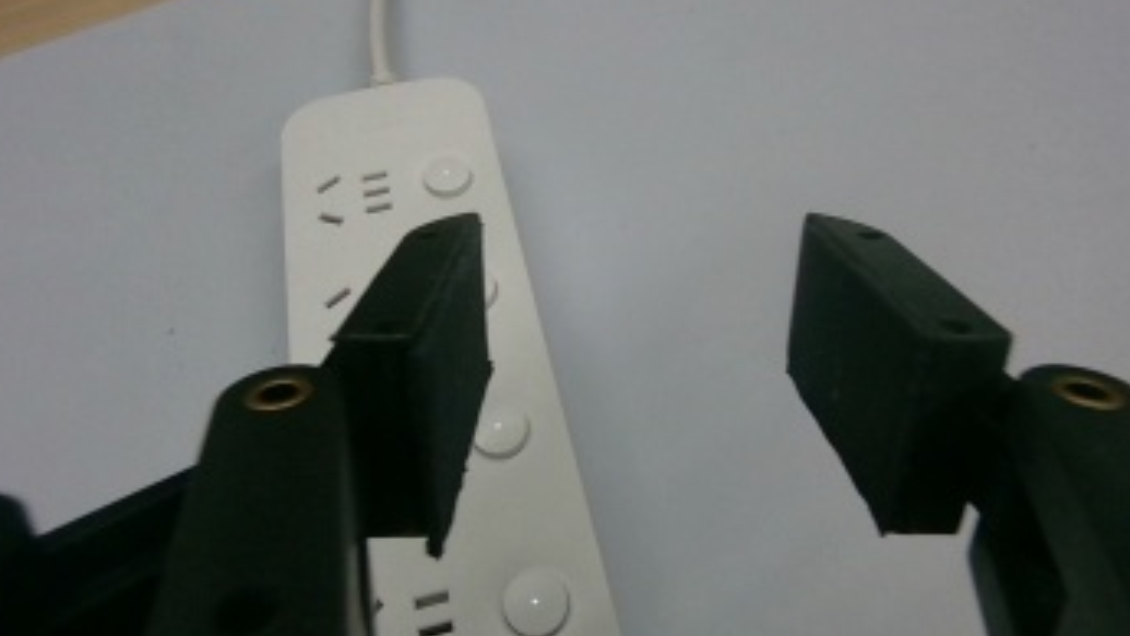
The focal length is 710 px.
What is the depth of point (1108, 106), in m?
0.283
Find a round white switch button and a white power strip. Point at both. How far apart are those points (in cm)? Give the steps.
Round white switch button: at (538, 591), depth ≈ 15.6 cm
White power strip: at (492, 617), depth ≈ 15.5 cm
Offset across the image ≈ 1.1 cm
Depth offset = 15.6 - 15.5 = 0.1 cm
Straight-line distance = √(offset across the image² + depth offset²) = √(1.1² + 0.1²) = 1.1 cm
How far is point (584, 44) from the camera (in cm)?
30.2
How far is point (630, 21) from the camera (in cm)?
31.0
